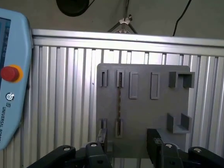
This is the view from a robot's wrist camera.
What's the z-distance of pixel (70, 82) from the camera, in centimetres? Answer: 34.9 cm, roughly.
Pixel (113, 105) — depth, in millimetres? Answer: I'd say 342 mm.
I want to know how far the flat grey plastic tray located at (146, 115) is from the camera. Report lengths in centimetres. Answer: 34.3 cm, roughly.
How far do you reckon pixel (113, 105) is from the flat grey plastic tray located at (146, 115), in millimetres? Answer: Roughly 76 mm.
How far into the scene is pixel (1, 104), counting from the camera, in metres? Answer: About 0.320 m.
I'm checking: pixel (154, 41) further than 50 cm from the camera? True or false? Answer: False.
